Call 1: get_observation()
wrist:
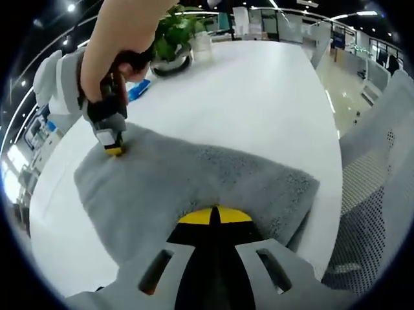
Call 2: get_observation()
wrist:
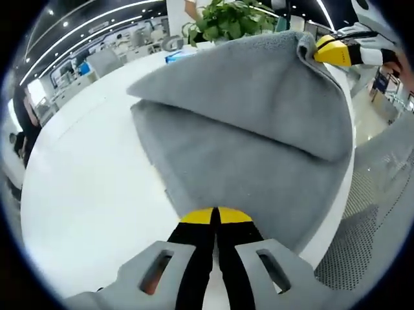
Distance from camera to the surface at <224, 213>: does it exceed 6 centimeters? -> Yep.
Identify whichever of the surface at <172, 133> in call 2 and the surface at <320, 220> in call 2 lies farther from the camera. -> The surface at <172, 133> in call 2.
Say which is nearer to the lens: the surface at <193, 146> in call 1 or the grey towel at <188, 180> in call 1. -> The grey towel at <188, 180> in call 1.
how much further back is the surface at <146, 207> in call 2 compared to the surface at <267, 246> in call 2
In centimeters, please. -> 6.9 centimeters.
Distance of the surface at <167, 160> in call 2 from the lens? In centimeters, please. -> 15.7 centimeters.
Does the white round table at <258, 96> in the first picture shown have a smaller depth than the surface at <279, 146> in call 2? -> Nope.
